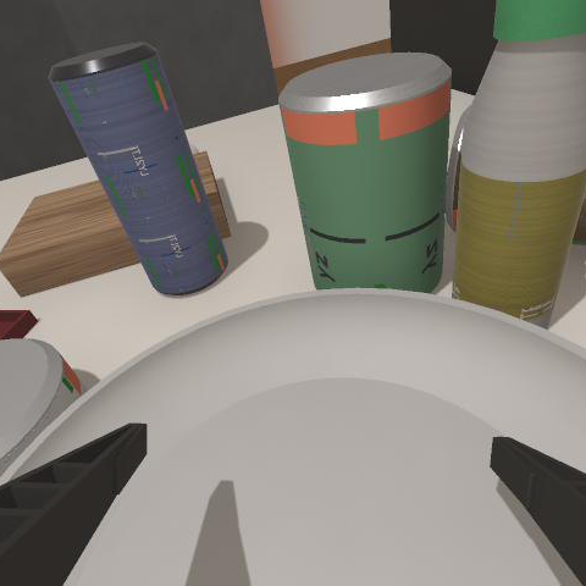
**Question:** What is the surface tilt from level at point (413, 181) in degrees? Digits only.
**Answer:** 90

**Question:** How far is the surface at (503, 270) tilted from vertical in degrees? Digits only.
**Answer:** 0

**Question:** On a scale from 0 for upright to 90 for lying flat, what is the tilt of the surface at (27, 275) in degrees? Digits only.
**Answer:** 0

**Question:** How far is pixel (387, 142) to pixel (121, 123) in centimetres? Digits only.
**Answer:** 12.6

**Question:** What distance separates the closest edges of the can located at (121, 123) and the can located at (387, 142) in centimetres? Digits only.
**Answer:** 6.1

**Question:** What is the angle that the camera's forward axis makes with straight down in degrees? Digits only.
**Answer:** 52

